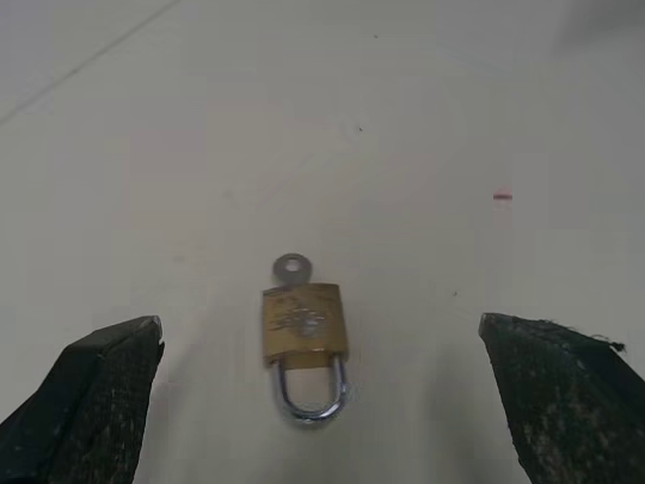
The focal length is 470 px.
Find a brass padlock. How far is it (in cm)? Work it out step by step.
Pixel: (305, 331)
Edge pixels: (265, 339), (346, 336)
Span in the image = sqrt((346 - 265)^2 + (339 - 336)^2) = 81 px
Real span: about 2.2 cm
Depth = focal length * real span / span in the image = 470 * 2.2 / 81 = 12.8 cm
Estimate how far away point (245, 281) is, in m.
0.150
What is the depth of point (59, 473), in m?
0.059
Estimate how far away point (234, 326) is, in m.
0.141
